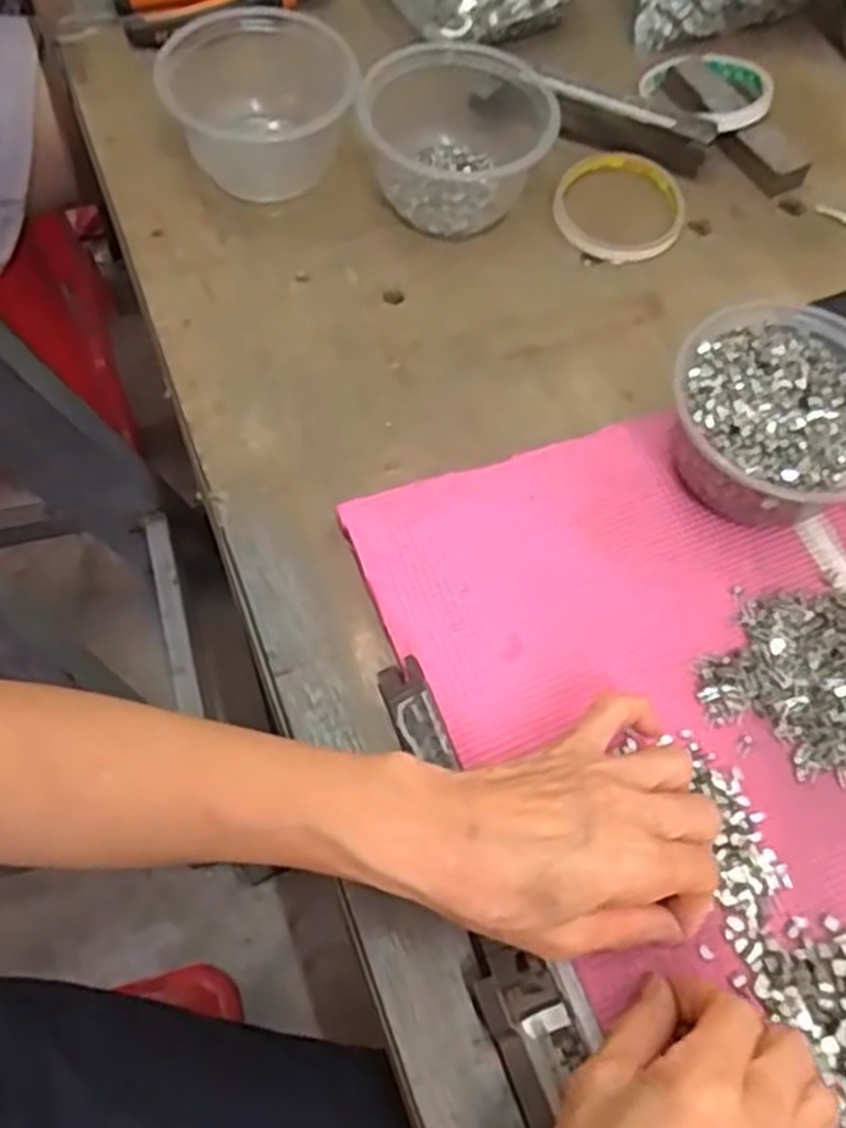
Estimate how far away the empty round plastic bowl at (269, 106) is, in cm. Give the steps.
Edge pixels: (152, 79), (360, 79)
Physical size ≈ 12.8 cm
Apparent size = 360 − 152 = 208 px
Focal length ≈ 920 px
Depth = focal length × physical size / apparent size = 920 × 12.8 / 208 = 56.6 cm
